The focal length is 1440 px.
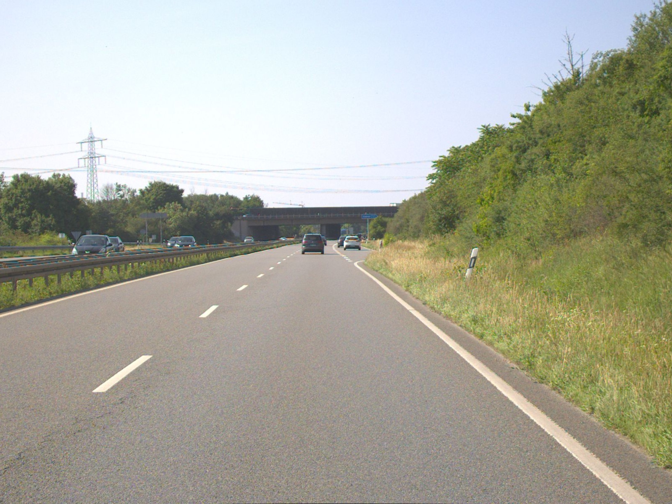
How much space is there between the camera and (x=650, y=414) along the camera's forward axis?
1083 cm

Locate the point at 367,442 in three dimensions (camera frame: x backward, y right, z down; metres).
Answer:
(-10.38, 0.23, 1.36)

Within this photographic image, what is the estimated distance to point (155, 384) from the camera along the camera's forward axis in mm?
14033

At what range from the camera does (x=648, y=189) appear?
93.3 ft

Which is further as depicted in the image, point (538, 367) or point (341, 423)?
point (538, 367)

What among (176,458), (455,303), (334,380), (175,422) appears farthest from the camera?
(455,303)

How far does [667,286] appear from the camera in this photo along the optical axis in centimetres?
2458

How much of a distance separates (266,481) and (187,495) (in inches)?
26.7

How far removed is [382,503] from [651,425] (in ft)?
11.1

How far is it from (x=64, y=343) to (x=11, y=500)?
1106 cm

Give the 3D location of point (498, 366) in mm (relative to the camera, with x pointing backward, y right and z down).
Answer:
(-15994, 1801, 1267)

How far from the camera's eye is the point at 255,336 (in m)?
20.3

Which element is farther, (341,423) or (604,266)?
(604,266)

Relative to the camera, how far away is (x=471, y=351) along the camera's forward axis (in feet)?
59.0

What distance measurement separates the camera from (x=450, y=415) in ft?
38.8

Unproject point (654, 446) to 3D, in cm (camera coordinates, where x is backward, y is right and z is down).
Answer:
(-992, 219, 133)

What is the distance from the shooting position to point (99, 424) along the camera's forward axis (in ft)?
36.4

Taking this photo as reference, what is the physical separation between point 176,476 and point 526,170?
4278 centimetres

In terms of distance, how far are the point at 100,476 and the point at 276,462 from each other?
121cm

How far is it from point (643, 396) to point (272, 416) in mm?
3000

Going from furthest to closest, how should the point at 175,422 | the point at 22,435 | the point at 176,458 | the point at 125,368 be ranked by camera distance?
1. the point at 125,368
2. the point at 175,422
3. the point at 22,435
4. the point at 176,458

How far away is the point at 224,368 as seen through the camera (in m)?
15.6

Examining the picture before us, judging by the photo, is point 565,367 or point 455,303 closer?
point 565,367
